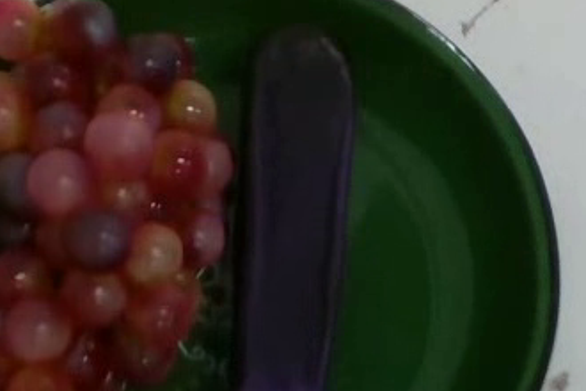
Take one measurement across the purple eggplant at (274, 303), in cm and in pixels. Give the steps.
Physical size ≈ 3.1 cm
Endpoints: (236, 300), (337, 310)
Size in the image = √((337 − 236)² + (310 − 300)²) = 101 px
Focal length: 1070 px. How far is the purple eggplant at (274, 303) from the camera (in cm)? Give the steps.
Distance = focal length × physical size / size in the image = 1070 × 3.1 / 101 = 32.8 cm
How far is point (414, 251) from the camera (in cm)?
37.7
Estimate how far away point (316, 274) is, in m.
0.333
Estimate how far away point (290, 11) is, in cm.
36.9
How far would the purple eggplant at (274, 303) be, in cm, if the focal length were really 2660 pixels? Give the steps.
Distance = focal length × physical size / size in the image = 2660 × 3.1 / 101 = 81.6 cm
